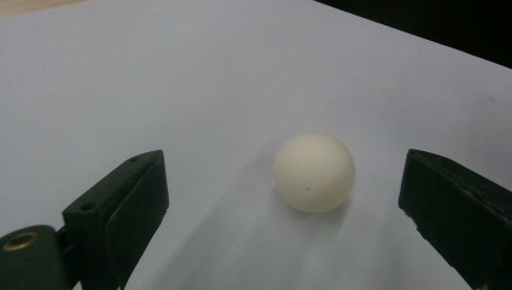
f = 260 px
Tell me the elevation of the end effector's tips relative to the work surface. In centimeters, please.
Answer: 4 cm
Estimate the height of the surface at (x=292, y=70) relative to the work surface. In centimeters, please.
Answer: 0 cm
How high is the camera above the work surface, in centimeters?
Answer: 13 cm
